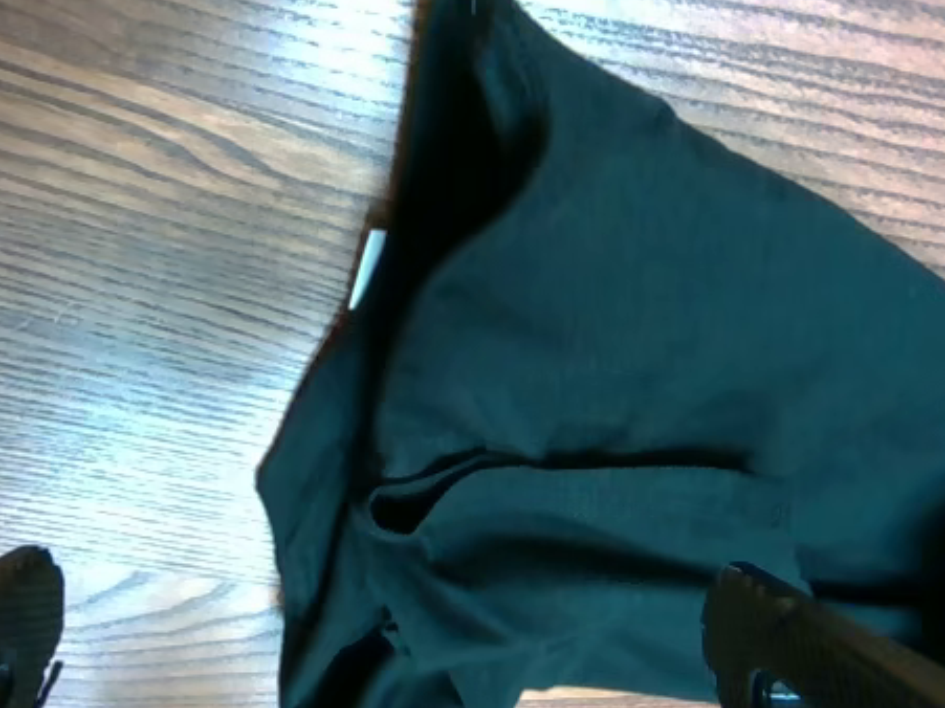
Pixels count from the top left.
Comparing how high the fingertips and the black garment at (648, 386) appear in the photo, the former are lower.
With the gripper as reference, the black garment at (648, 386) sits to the right.
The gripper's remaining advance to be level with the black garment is 13 centimetres.
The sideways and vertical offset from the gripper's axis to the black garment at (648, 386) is 9 centimetres right and 4 centimetres down.
